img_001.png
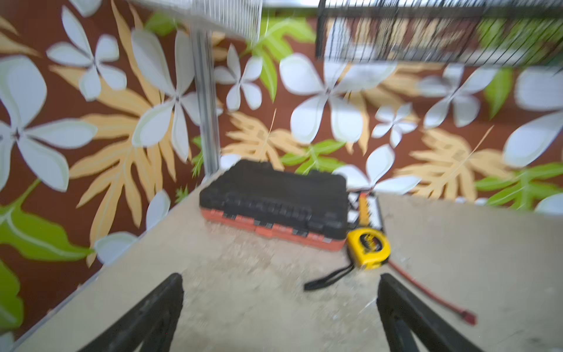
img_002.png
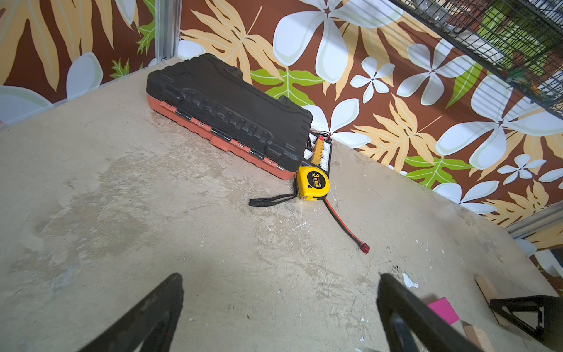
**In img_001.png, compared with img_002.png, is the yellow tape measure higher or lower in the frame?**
lower

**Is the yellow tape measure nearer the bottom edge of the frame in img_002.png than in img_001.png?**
no

